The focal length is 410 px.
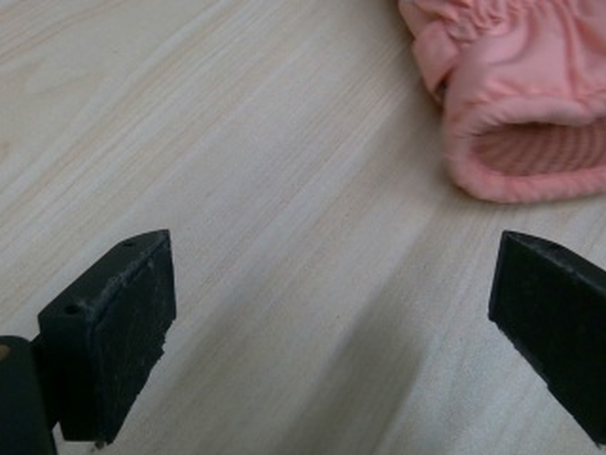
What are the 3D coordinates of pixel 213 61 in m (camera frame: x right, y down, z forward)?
(-0.035, -0.065, 0.161)

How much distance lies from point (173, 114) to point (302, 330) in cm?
9.0

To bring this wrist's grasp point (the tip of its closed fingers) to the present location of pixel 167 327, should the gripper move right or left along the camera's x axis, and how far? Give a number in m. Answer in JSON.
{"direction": "left", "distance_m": 0.038}

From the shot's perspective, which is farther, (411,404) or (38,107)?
(38,107)

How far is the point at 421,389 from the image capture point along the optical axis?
0.390ft

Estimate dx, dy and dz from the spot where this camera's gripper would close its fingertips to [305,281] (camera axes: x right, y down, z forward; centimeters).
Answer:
(-0.7, 0.9, 1.5)

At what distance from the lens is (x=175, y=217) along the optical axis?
134mm

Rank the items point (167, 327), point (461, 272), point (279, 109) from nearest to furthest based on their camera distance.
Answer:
point (167, 327) → point (461, 272) → point (279, 109)

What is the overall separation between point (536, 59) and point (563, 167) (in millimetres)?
41

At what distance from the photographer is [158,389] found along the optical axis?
0.372ft

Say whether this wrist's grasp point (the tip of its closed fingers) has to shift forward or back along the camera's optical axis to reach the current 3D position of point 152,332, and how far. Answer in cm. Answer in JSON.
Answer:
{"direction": "back", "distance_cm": 3.1}

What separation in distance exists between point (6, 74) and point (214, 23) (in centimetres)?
8.1

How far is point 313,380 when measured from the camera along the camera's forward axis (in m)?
0.12

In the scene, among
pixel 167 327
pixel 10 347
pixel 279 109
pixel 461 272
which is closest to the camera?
pixel 10 347

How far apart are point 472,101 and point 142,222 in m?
0.11

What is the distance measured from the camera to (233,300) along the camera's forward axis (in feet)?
0.41

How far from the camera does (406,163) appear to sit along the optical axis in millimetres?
149

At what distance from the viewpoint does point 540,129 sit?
13.3 cm

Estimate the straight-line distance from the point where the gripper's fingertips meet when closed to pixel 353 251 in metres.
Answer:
0.02

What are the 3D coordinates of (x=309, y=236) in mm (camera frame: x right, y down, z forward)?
(2, 3, 135)

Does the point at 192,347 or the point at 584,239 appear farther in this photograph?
the point at 584,239

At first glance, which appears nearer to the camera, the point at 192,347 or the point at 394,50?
the point at 192,347

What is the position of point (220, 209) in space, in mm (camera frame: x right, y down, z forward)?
(-27, -6, 136)

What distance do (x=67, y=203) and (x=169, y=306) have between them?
6.7 centimetres

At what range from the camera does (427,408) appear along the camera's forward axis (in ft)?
0.38

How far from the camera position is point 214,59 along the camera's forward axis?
0.529 ft

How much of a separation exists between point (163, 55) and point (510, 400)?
16.9 centimetres
